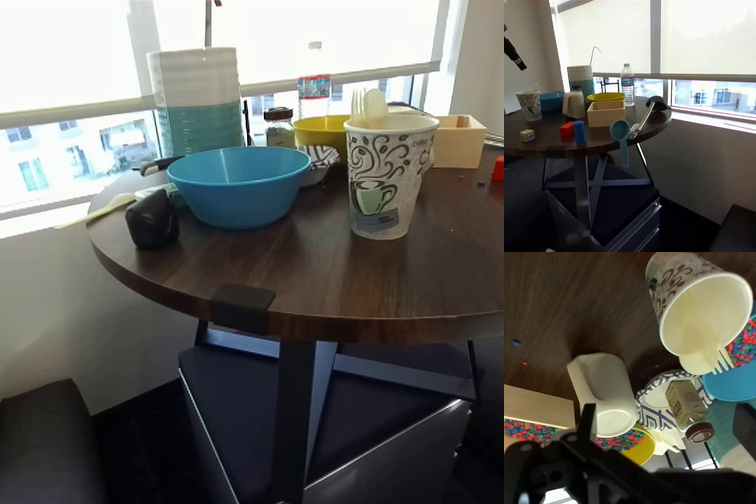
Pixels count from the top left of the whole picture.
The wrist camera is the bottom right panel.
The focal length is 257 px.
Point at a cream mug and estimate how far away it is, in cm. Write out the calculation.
Position in the image: (606, 388)
Edge pixels: (592, 354), (617, 436)
Size in the image = sqrt((617 - 592)^2 + (436 - 354)^2) = 86 px
Actual size ≈ 12.7 cm
Distance from the camera = focal length * actual size / size in the image = 257 * 12.7 / 86 = 38.0 cm
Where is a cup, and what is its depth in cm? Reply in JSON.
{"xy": [669, 285], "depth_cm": 24.2}
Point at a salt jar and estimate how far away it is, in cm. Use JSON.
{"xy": [687, 402], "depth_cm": 42.6}
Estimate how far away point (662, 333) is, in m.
0.25
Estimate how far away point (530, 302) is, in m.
0.32
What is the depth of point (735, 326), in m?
0.27
